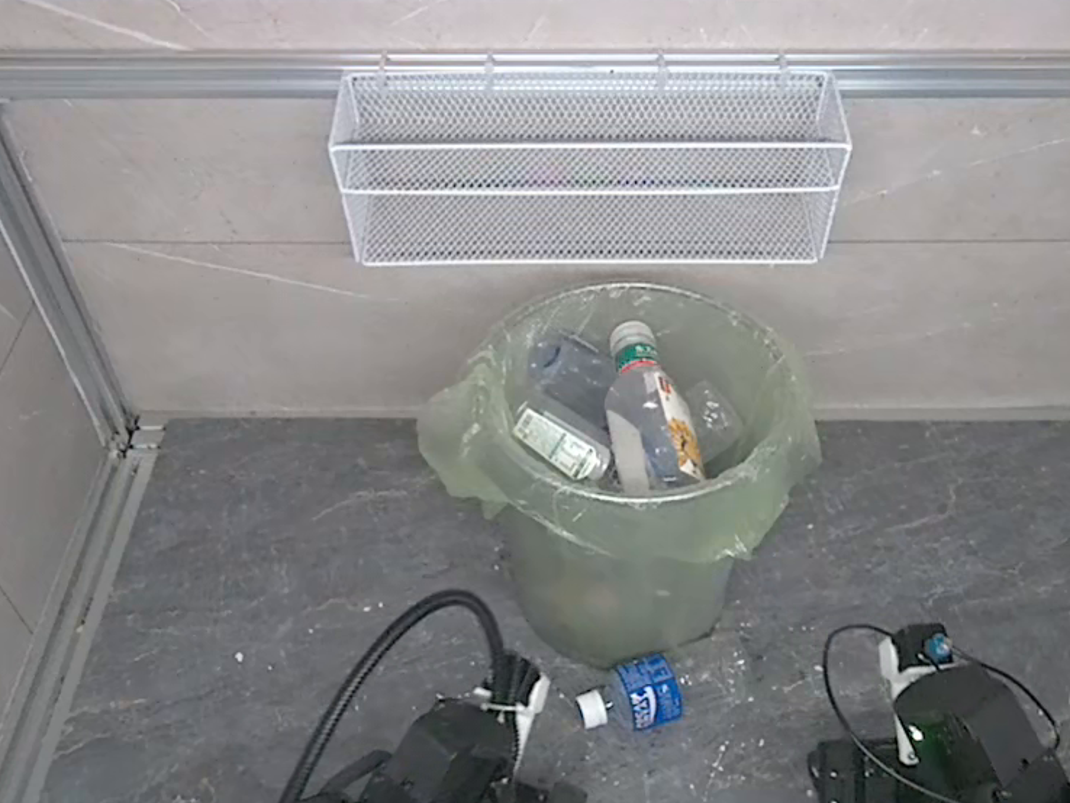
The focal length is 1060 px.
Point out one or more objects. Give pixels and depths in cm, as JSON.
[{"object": "Pocari bottle near bin", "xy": [650, 693], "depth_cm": 93.8}]
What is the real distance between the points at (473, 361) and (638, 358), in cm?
14.8
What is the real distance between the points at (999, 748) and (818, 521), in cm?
54.9
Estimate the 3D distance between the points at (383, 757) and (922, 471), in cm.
75.9
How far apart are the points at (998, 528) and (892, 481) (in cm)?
12.1
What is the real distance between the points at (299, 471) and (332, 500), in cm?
5.8
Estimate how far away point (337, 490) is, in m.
1.164
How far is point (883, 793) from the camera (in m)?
0.722
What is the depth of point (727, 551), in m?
0.882
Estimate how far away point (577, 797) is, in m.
0.760
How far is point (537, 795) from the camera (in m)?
0.744
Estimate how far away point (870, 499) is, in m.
1.164
